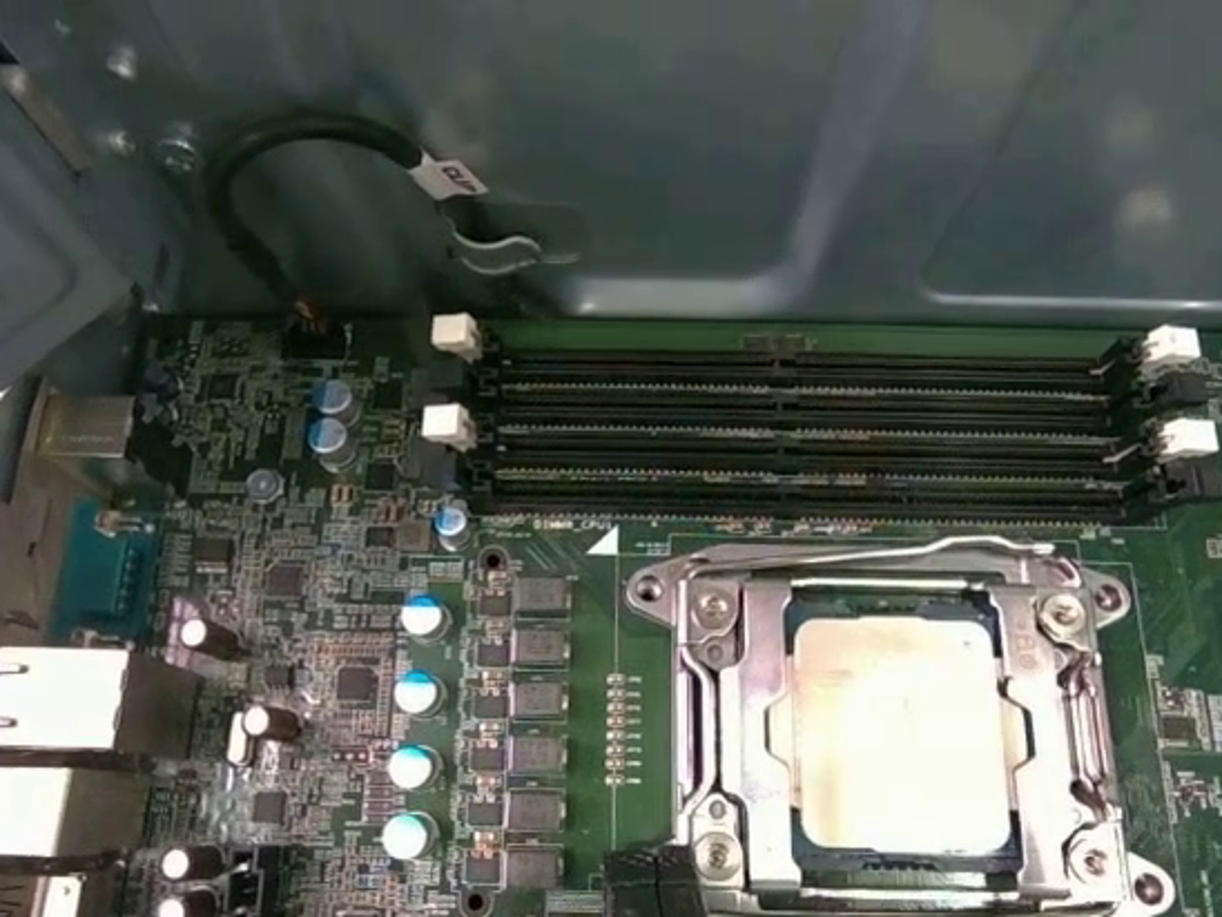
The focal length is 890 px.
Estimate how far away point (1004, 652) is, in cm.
17.1
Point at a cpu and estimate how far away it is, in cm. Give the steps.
Position in the image: (895, 732)
Opposite edges: (888, 616), (888, 853)
Span in the image = 853 - 616 = 237 px
Real span ≈ 4.4 cm
Depth = focal length * real span / span in the image = 890 * 4.4 / 237 = 16.5 cm
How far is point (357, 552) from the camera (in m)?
0.184
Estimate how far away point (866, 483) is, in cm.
18.6
